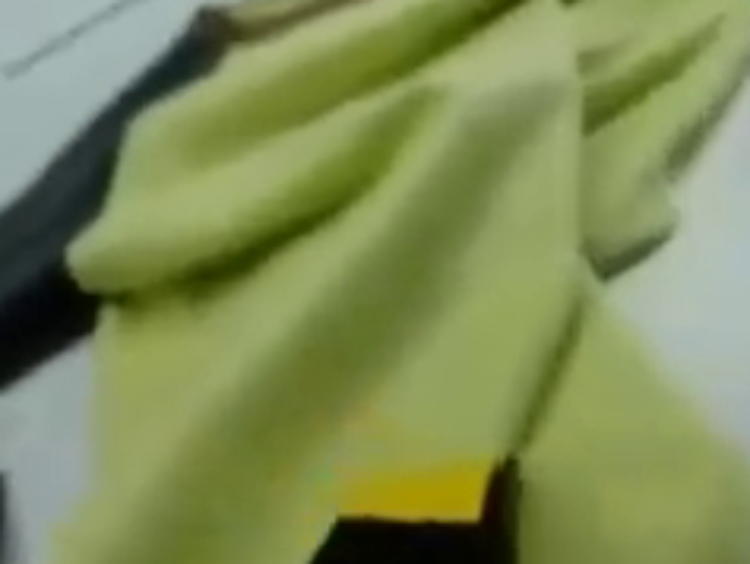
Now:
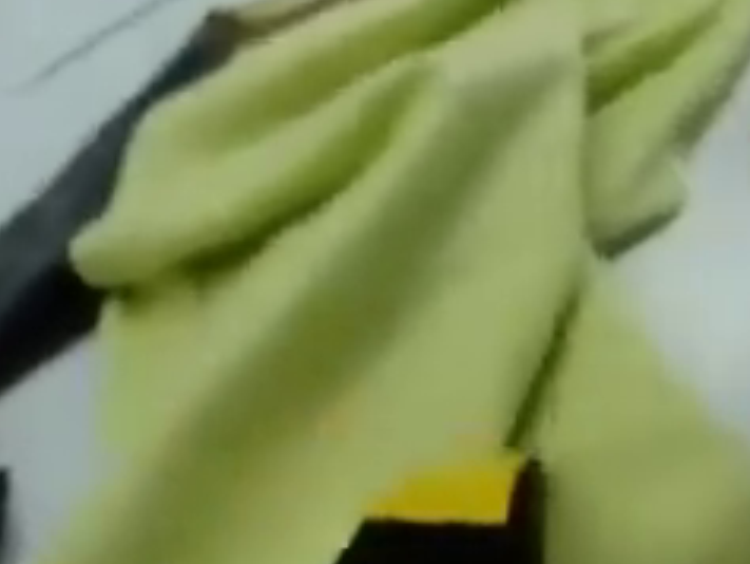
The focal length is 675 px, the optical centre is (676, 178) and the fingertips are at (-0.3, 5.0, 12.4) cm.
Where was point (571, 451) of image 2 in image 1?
[568, 458]
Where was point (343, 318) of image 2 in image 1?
[340, 340]
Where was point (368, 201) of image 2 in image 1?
[367, 223]
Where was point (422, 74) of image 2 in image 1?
[423, 94]
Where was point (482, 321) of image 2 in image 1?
[483, 341]
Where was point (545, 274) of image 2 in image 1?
[545, 294]
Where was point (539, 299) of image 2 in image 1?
[539, 319]
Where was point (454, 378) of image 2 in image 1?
[458, 395]
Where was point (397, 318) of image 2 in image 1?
[396, 339]
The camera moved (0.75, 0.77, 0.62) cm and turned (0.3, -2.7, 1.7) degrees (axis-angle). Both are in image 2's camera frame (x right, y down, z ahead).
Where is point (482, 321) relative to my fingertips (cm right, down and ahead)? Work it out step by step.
In image 1: (483, 341)
Lens distortion: small
Without the rotation = (483, 341) rotated by (-0.3, 2.7, -1.7) degrees = (522, 348)
Parallax in x = 522 − 482 = 40 px
Pixels from centre = 522 − 676 = -154 px
Depth = (focal length × move right − pixels from centre × move ahead) ÷ parallax = (675 × 0.75 − (-154) × 0.62) ÷ 40 = (506.25 − (-95.48)) ÷ 40 = 601.73 ÷ 40 = 15.0 cm
Right of the camera ≈ -4.5 cm
Down from the camera ≈ 3.3 cm
From the fingertips = (right, down, depth) − fingertips = (-4.5, 3.3, 15.0) − (-0.3, 5.0, 12.4) = (-4.2, -1.7, 2.6) cm
Would closing now pinch that exact spot? no
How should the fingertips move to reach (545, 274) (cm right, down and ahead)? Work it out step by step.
In image 1: (545, 294)
Lens distortion: small
Without the rotation = (545, 294) rotated by (-0.3, 2.7, -1.7) degrees = (581, 300)
Parallax in x = 581 − 545 = 36 px
Pixels from centre = 581 − 676 = -95 px
Depth = (focal length × move right − pixels from centre × move ahead) ÷ parallax = (675 × 0.75 − (-95) × 0.62) ÷ 36 = (506.25 − (-58.9)) ÷ 36 = 565.15 ÷ 36 = 15.7 cm
Right of the camera = (x − centre x) × depth ÷ focal length = (545 − 676) × 15.7 ÷ 675 = -3.0 cm
Down from the camera = (y − centre y) × depth ÷ focal length = (274 − 178) × 15.7 ÷ 675 = 2.2 cm
From the fingertips = (right, down, depth) − fingertips = (-3.0, 2.2, 15.7) − (-0.3, 5.0, 12.4) = (-2.7, -2.8, 3.3) cm
Would closing now pinch that exact spot? no
